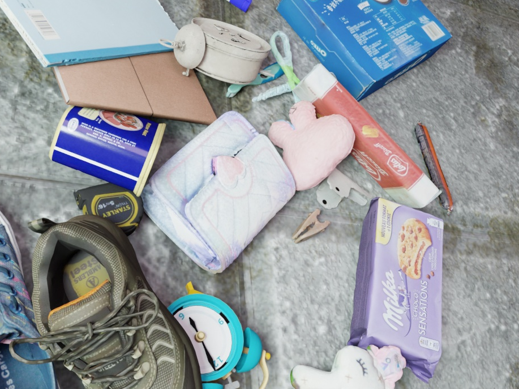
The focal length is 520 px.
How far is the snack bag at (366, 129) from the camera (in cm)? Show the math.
Opposite edges: (306, 75), (426, 206)
Real size ≈ 23.1 cm
Apparent size = √((426 - 306)² + (206 - 75)²) = 178 px
Distance from the camera = focal length · real size / apparent size = 520 · 23.1 / 178 = 67.5 cm
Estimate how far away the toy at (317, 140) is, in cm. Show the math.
Opposite edges: (288, 168), (346, 118)
Real size ≈ 9.5 cm
Apparent size = √((346 - 288)² + (168 - 118)²) = 77 px
Distance from the camera = focal length · real size / apparent size = 520 · 9.5 / 77 = 64.2 cm
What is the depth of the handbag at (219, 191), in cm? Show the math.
Opposite edges: (270, 140), (171, 240)
Real size ≈ 15.7 cm
Apparent size = √((270 - 171)² + (240 - 140)²) = 141 px
Distance from the camera = focal length · real size / apparent size = 520 · 15.7 / 141 = 57.9 cm
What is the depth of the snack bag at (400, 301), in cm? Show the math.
Opposite edges: (437, 217), (418, 378)
Real size ≈ 19.2 cm
Apparent size = √((437 - 418)² + (378 - 217)²) = 162 px
Distance from the camera = focal length · real size / apparent size = 520 · 19.2 / 162 = 61.6 cm
